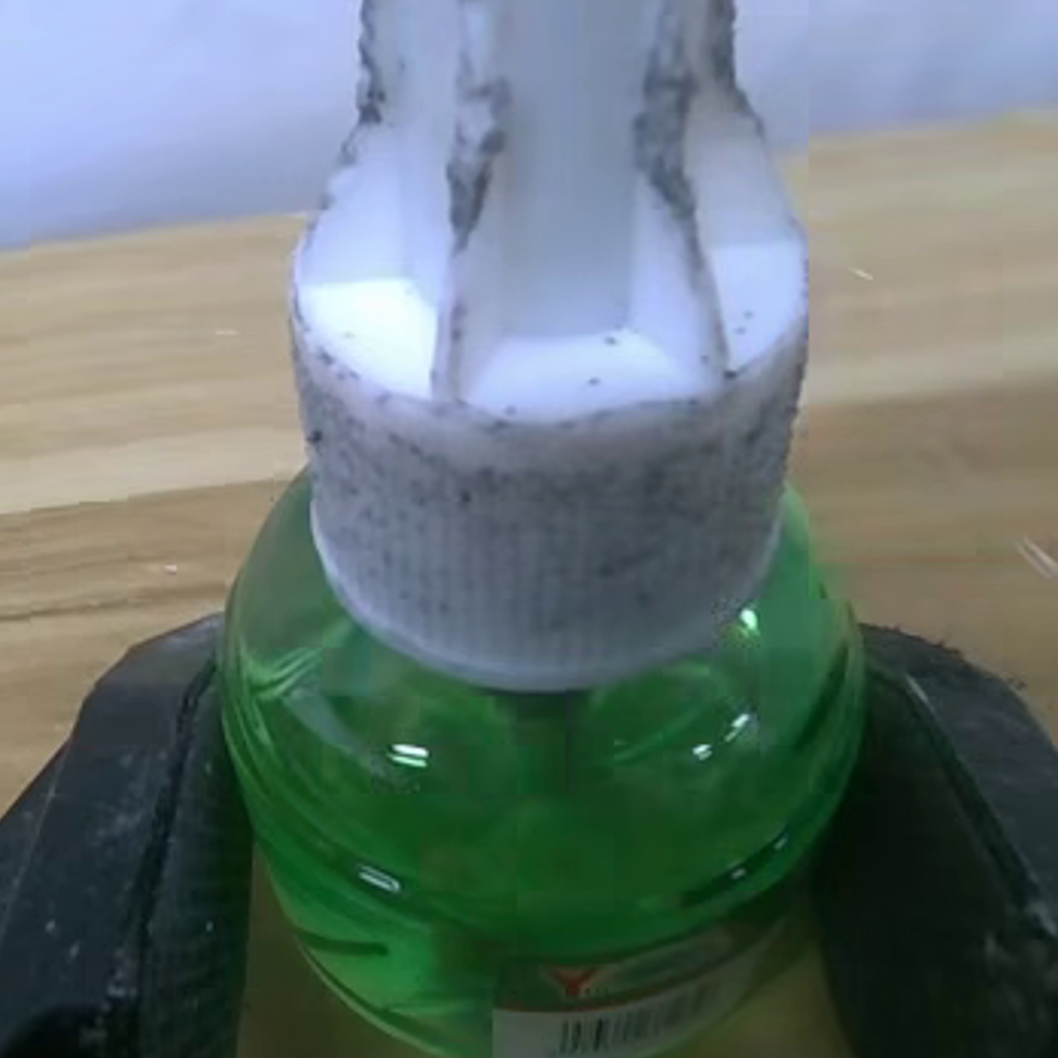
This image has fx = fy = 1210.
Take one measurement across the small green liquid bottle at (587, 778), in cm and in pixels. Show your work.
Physical size ≈ 3.7 cm
Endpoints: (238, 768), (842, 787)
Apparent size = √((842 − 238)² + (787 − 768)²) = 604 px
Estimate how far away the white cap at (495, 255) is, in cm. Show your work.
Physical size ≈ 2.4 cm
Endpoints: (299, 255), (804, 255)
Apparent size = 804 − 299 = 505 px
Depth = focal length × physical size / apparent size = 1210 × 2.4 / 505 = 5.8 cm
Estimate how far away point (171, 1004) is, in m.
0.063
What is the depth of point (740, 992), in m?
0.080
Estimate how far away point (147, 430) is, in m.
0.155
